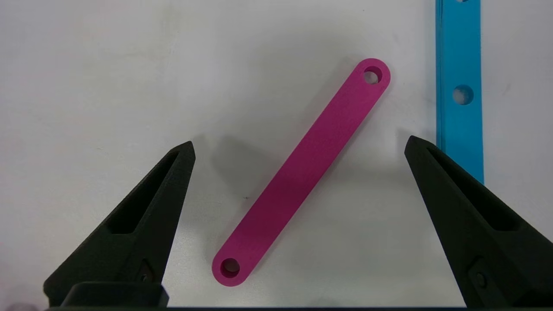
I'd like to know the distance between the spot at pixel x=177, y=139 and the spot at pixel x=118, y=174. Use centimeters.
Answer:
approx. 3.4 cm
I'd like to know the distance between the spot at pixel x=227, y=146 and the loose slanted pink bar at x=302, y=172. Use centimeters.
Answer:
approx. 3.9 cm
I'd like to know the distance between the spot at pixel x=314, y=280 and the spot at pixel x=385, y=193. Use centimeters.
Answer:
approx. 5.4 cm
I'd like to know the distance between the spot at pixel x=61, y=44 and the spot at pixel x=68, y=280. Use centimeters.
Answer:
approx. 13.4 cm
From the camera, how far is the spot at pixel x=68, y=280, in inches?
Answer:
approx. 2.5 in
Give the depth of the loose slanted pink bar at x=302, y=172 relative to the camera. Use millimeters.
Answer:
approx. 129 mm
